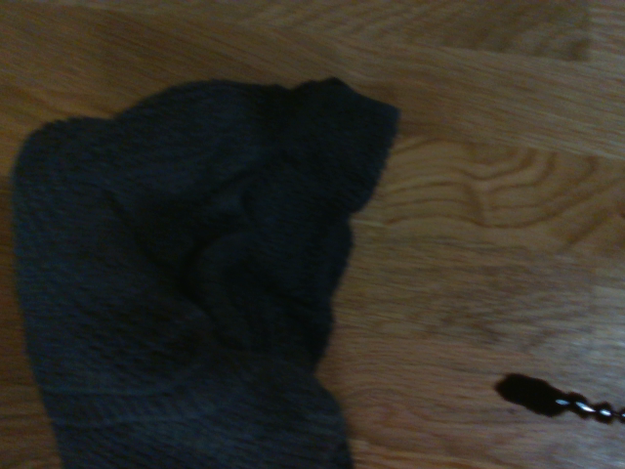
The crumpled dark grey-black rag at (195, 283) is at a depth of 10.6in.
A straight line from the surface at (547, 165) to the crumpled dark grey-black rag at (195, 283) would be 7.2in long.
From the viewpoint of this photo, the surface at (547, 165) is 11.8in away.
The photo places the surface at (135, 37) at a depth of 12.4in.
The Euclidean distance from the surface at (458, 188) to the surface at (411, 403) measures 4.2in.
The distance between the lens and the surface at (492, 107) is 12.0in.
